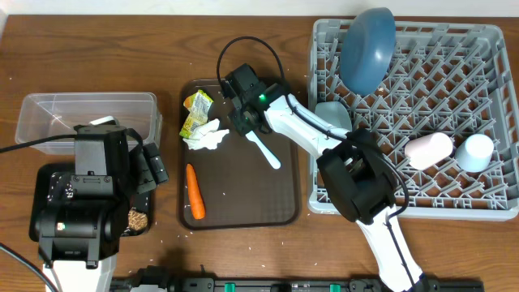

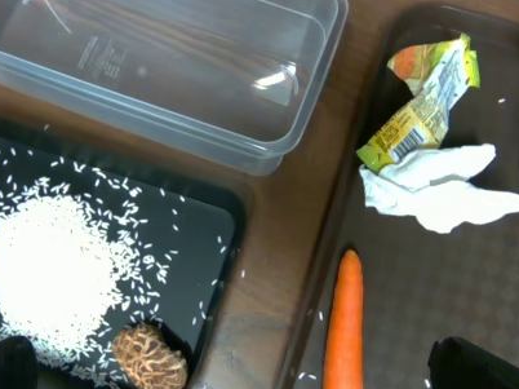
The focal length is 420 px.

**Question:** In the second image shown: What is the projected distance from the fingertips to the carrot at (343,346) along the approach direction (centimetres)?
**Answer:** 16.7

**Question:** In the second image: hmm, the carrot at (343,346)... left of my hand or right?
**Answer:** right

